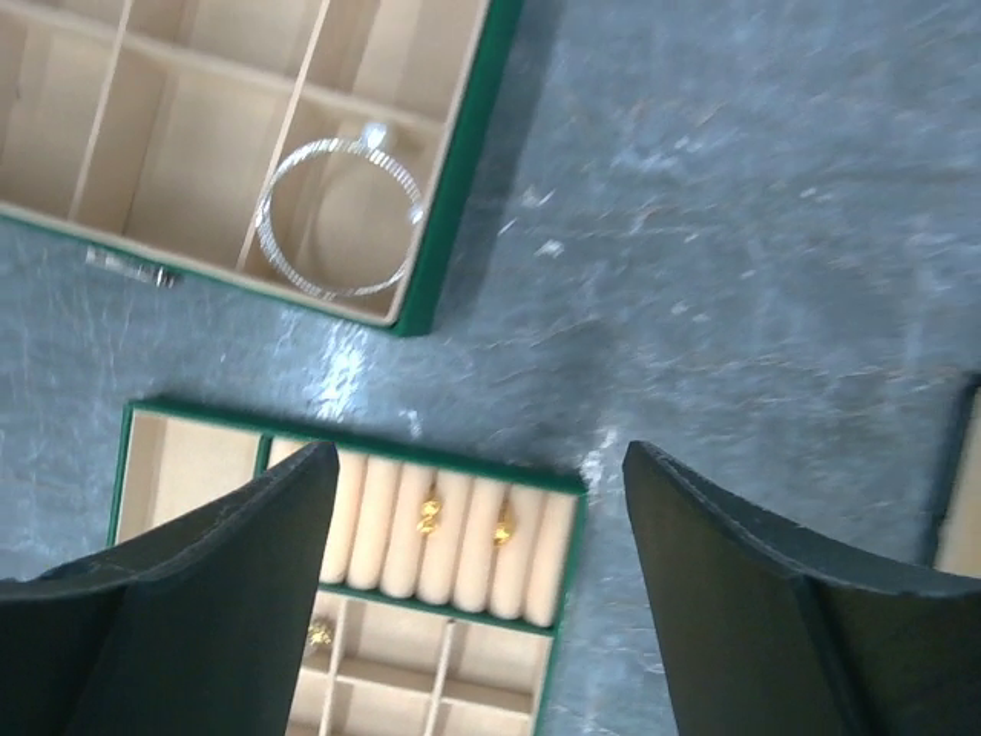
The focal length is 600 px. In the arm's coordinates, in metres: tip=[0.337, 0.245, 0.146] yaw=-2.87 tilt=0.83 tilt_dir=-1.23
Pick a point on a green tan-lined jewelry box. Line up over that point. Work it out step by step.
Green tan-lined jewelry box: pixel (448, 571)
Spot straight below the gripper: (504, 404)
Gap right in the picture ≈ -0.025 m
Gap up in the picture ≈ -0.074 m
Picture right, in the arm's axes = (cos(yaw), sin(yaw)) = (cos(-2.87), sin(-2.87)) = (-0.963, -0.268)
Picture up, in the arm's axes = (-sin(yaw), cos(yaw)) = (0.268, -0.963)
Move = gap right * picture right + gap up * picture up = -0.025 * (-0.963, -0.268) + (-0.074) * (0.268, -0.963) = (0.004, 0.078) m
Goal = tip + move = (0.337, 0.245) + (0.004, 0.078) = (0.341, 0.323) m
Distance to move = sqrt(0.004^2 + 0.078^2) = 0.078 m
Already lined up (within 0.02 m)? 0.078 >= 0.02, so no
